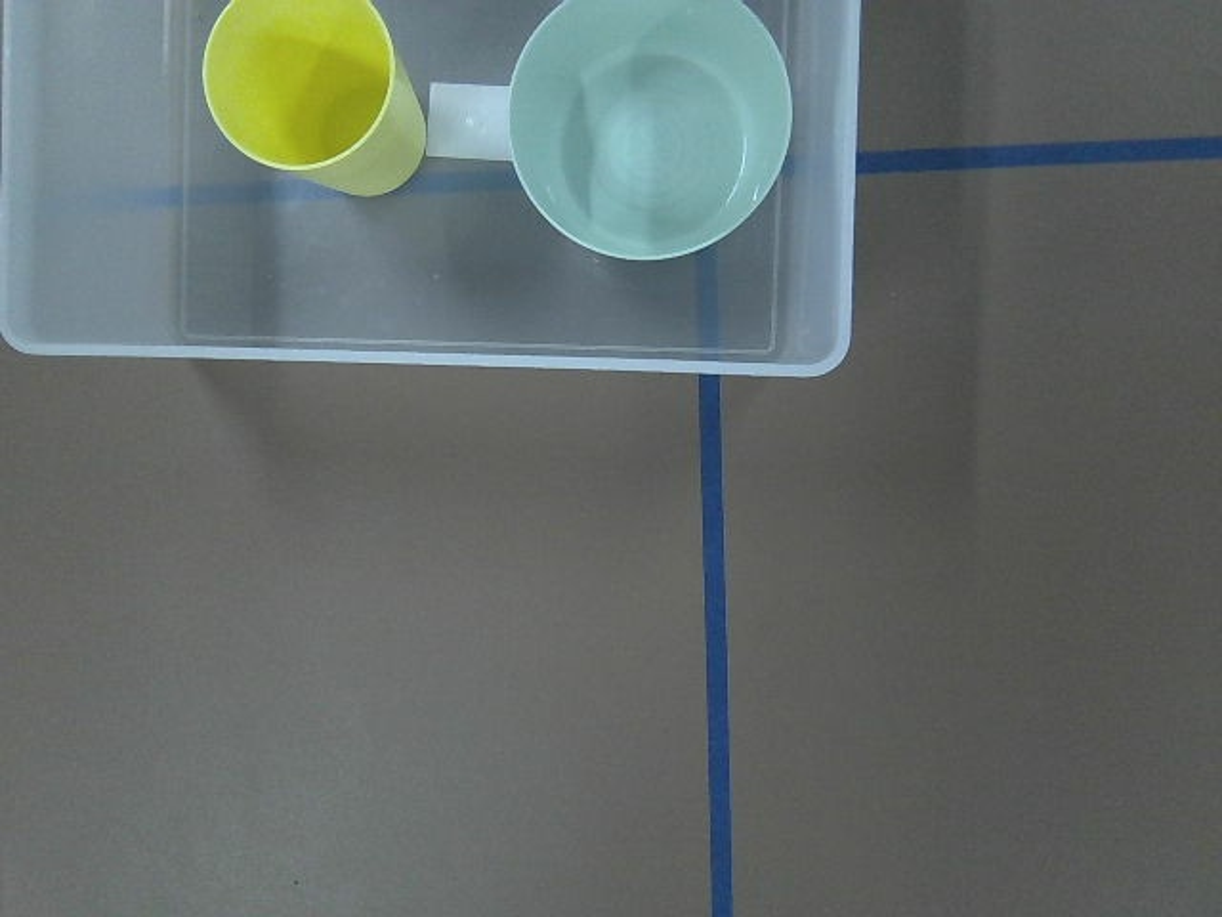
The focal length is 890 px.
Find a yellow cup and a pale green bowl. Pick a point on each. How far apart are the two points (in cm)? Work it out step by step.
Yellow cup: at (308, 86), depth ≈ 38.1 cm
Pale green bowl: at (652, 106), depth ≈ 40.0 cm
Difference across the image ≈ 14.8 cm
Depth difference = 40.0 - 38.1 = 1.9 cm
Straight-line distance = sqrt(difference across the image^2 + depth difference^2) = sqrt(14.8^2 + 1.9^2) = 14.9 cm
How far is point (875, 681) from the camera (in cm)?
41.3
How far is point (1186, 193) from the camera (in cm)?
38.8
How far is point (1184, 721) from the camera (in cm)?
40.3
